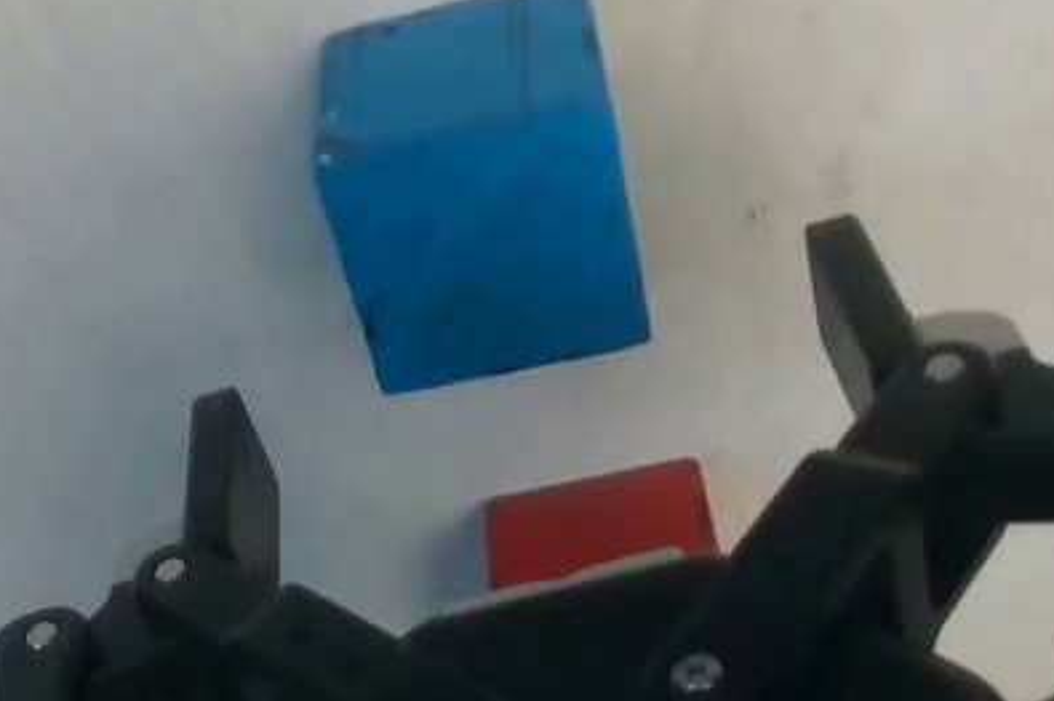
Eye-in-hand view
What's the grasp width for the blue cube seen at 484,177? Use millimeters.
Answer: About 48mm
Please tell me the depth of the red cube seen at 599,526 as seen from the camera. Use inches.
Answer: About 14.1in
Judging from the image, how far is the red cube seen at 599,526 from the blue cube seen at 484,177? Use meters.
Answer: About 0.115m
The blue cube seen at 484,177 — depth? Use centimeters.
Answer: About 26.1cm
